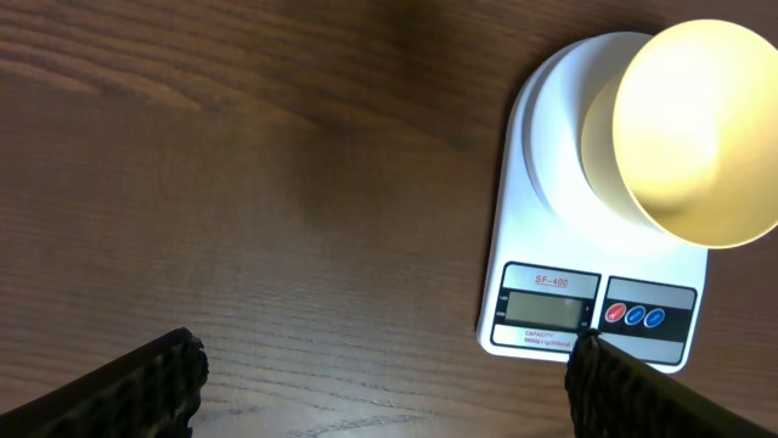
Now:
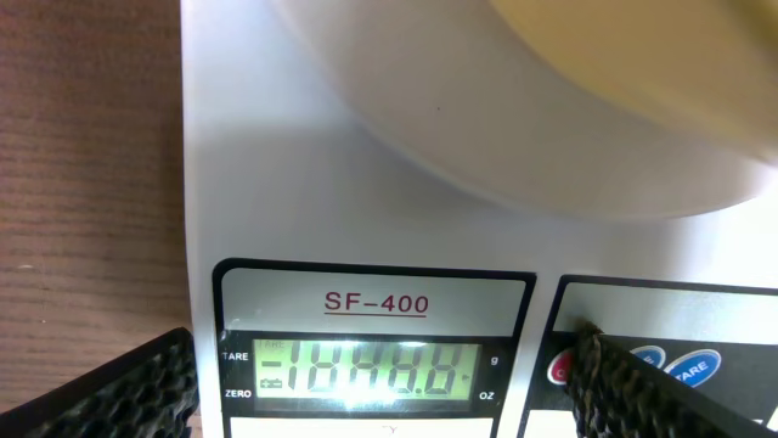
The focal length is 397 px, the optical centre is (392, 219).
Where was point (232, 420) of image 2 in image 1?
[496, 325]
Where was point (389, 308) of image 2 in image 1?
[555, 283]
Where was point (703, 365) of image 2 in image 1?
[658, 315]
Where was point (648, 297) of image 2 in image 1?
[638, 286]
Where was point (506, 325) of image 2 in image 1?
[591, 294]
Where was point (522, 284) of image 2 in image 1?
[597, 277]
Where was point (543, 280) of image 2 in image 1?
[603, 277]
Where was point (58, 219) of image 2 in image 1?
[428, 248]
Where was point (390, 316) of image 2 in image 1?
[555, 286]
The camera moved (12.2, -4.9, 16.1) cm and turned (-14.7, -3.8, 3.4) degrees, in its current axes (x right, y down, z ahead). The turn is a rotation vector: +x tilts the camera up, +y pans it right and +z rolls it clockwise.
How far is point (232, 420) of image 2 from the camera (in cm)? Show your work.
In image 1: (496, 325)
Lens distortion: small
Without the rotation = (496, 325) rotated by (14.7, 3.8, -3.4) degrees = (524, 215)
Parallax in x = 524 − 232 = 292 px
Pixels from centre = 524 − 392 = 132 px
Depth = (focal length × move right − pixels from centre × move ahead) / parallax = (397 × 12.2 − 132 × 16.1) / 292 = (4843.4 − 2125.2) / 292 = 2718.2 / 292 = 9.3 cm
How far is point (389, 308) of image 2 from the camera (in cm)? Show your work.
In image 1: (555, 283)
Lens distortion: small
Without the rotation = (555, 283) rotated by (14.7, 3.8, -3.4) degrees = (586, 170)
Parallax in x = 586 − 389 = 197 px
Pixels from centre = 586 − 392 = 194 px
Depth = (focal length × move right − pixels from centre × move ahead) / parallax = (397 × 12.2 − 194 × 16.1) / 197 = (4843.4 − 3123.4) / 197 = 1720 / 197 = 8.7 cm
